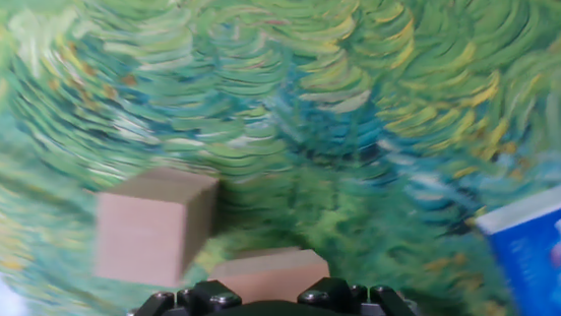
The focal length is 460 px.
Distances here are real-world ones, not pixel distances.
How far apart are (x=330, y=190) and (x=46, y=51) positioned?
0.928 feet

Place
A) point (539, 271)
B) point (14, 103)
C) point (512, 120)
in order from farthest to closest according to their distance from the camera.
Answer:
point (14, 103), point (512, 120), point (539, 271)

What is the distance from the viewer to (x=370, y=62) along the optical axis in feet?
1.289

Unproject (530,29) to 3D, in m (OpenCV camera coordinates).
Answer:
(0.205, -0.105, 0.381)

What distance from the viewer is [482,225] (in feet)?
1.279

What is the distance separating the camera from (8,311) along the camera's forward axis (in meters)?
0.449

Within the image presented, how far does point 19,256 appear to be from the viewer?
1.442ft

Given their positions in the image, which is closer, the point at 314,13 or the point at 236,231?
the point at 314,13

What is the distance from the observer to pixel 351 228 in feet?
1.355

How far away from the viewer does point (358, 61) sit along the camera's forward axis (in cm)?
39.3

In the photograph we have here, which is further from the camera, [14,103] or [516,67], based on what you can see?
[14,103]

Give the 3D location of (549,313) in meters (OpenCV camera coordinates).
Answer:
(0.214, 0.124, 0.368)

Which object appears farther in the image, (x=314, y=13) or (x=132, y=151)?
(x=132, y=151)

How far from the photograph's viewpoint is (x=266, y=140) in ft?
1.339

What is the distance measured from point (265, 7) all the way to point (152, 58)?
0.108 m

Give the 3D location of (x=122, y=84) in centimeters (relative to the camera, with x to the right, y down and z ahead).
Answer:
(-14.1, -6.5, 41.0)

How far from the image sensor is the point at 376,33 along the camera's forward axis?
38.9 centimetres

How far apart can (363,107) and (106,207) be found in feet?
0.731

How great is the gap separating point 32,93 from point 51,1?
0.084m

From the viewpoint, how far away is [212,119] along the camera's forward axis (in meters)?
0.408

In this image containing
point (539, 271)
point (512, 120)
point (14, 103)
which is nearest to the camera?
point (539, 271)

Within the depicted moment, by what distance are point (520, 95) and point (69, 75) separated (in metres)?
0.392

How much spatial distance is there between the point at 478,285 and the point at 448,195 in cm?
8.6
